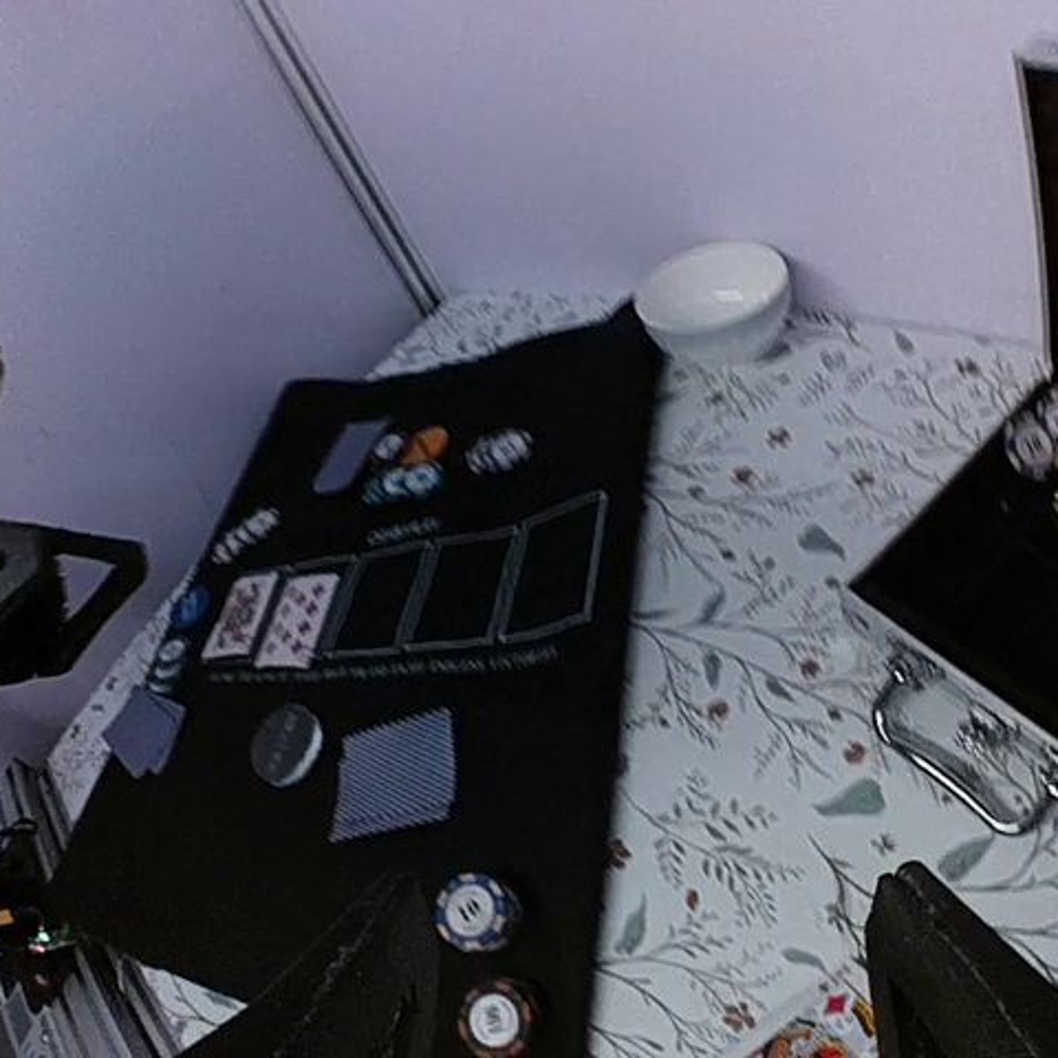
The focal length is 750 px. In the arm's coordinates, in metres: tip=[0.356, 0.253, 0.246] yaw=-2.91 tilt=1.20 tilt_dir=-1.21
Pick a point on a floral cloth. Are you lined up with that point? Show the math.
Floral cloth: pixel (765, 810)
Spot straight below the gripper: (844, 1012)
Offset right in the picture ≈ -0.026 m
Offset up in the picture ≈ 0.104 m
Picture right, in the arm's axes = (cos(yaw), sin(yaw)) = (cos(-2.91), sin(-2.91)) = (-0.973, -0.230)
Picture up, in the arm's axes = (-sin(yaw), cos(yaw)) = (0.230, -0.973)
Move = offset right × picture right + offset up × picture up = -0.026 × (-0.973, -0.230) + 0.104 × (0.230, -0.973) = (0.049, -0.095) m
New position = tip + move = (0.356, 0.253) + (0.049, -0.095) = (0.405, 0.158) m
Distance to move = √(0.049² + (-0.095)²) = 0.107 m
Lined up (within 0.02 m)? 0.107 ≥ 0.02, so no
